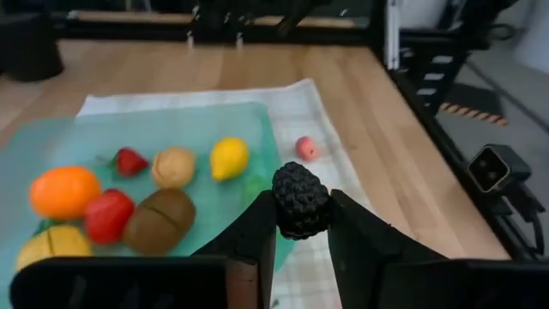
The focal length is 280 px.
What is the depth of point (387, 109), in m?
0.467
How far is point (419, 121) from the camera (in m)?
0.454
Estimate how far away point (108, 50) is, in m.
0.580
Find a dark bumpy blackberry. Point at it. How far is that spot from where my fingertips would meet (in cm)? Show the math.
Where the fingertips would meet: pixel (302, 206), depth ~ 11.0 cm
Dark bumpy blackberry: pixel (300, 192), depth ~ 10.2 cm
Ahead = object depth - fingertip depth = 10.2 - 11.0 = -0.8 cm
Right of the fingertips ~ -0.1 cm
Down from the fingertips ~ -0.6 cm
Distance = sqrt(ahead**2 + right**2 + down**2) = sqrt((-0.8)**2 + (-0.1)**2 + (-0.6)**2) = 1.0 cm
